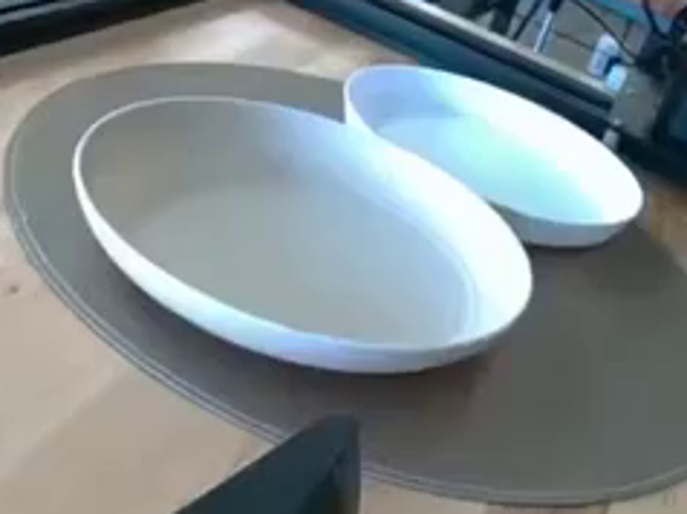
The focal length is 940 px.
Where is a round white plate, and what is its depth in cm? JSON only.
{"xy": [295, 235], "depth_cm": 43.0}
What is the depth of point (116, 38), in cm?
56.5
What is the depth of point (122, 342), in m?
0.34
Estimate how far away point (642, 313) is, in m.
0.51
